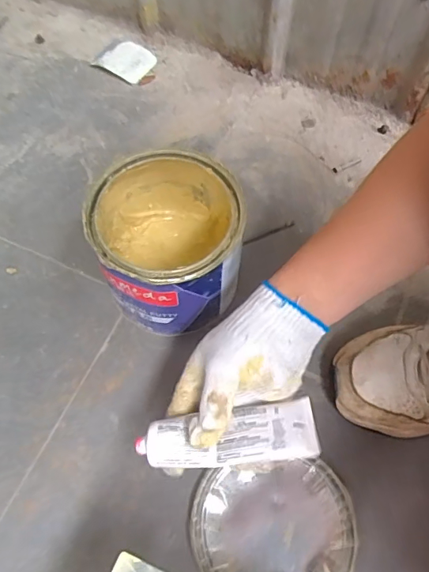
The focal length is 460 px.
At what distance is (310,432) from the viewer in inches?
14.25

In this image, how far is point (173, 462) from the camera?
14.38 inches

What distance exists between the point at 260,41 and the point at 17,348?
1.781ft

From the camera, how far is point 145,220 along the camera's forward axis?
57.0 cm

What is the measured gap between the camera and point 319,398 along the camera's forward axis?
51.1 cm

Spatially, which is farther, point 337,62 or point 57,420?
point 337,62

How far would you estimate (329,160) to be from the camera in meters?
0.652

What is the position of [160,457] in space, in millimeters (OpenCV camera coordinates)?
(-43, 137, 370)

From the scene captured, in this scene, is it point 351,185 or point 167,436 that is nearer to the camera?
point 167,436

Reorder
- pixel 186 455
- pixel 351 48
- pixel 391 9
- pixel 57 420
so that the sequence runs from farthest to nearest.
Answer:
1. pixel 351 48
2. pixel 391 9
3. pixel 57 420
4. pixel 186 455

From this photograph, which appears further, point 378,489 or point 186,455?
point 378,489

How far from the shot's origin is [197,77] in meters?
0.720

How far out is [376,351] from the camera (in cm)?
47.7

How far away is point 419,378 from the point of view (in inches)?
17.82

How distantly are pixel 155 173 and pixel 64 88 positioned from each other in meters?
0.313

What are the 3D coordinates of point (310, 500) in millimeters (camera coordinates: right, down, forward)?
(92, 207, 452)

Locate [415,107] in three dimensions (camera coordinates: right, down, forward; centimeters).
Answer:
(28.7, -25.5, 64.6)

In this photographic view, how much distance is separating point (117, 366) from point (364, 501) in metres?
0.288

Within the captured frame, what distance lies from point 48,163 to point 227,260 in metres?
0.356

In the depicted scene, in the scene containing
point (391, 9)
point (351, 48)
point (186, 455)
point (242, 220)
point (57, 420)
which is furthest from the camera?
point (351, 48)

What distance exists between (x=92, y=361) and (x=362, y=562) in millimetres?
333

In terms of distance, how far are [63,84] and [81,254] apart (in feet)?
1.023

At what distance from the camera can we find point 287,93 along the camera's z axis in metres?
0.698
